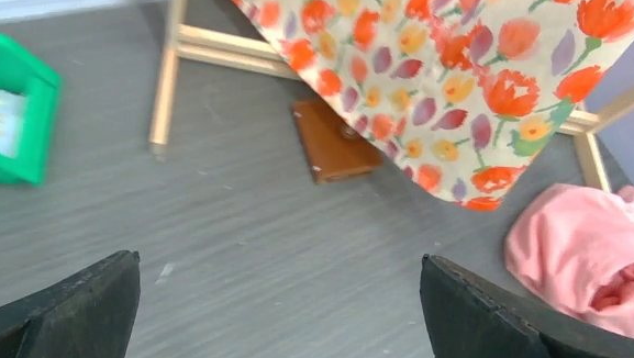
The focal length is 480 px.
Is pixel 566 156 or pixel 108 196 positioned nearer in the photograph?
pixel 108 196

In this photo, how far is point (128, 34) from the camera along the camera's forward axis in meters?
0.541

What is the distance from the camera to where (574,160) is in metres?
0.701

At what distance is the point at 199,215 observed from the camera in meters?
0.473

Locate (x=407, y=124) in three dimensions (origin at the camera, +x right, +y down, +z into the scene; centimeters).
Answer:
(8.6, -5.2, 46.9)

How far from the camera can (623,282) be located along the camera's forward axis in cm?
54.8

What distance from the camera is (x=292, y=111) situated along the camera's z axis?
0.571 meters

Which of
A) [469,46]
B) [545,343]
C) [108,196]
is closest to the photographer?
[545,343]

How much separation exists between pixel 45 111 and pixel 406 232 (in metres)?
0.394

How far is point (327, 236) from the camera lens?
51.3cm

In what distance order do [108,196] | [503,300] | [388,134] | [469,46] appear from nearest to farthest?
[503,300] < [469,46] < [108,196] < [388,134]

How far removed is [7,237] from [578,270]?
1.888ft

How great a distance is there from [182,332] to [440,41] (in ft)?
1.111

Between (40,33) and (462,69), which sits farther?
(40,33)

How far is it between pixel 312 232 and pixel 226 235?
0.093m

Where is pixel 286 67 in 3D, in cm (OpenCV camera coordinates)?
(-3.7, -13.1, 56.9)

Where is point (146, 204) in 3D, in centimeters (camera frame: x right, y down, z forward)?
(-16.9, 2.6, 45.9)

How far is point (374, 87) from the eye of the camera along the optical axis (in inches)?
18.66

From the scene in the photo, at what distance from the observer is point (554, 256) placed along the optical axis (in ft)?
1.789

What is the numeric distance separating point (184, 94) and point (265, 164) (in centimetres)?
12.1

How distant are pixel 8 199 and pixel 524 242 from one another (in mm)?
549

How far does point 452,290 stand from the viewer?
0.121m

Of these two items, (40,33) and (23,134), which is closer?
(23,134)
